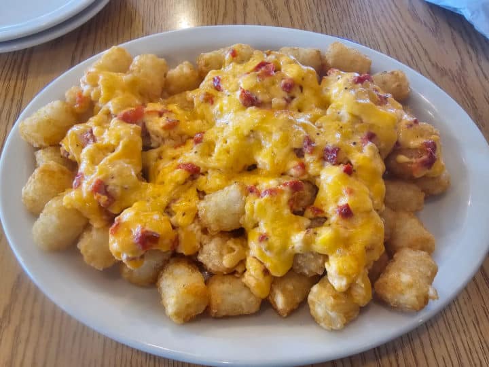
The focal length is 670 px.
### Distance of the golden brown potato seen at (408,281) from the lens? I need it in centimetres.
34.6

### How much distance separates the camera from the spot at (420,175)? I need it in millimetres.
394

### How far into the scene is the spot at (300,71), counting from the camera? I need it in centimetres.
41.0

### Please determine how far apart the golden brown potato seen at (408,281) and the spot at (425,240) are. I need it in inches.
1.5

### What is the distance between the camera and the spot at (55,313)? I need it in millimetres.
379

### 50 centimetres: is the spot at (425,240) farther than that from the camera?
No

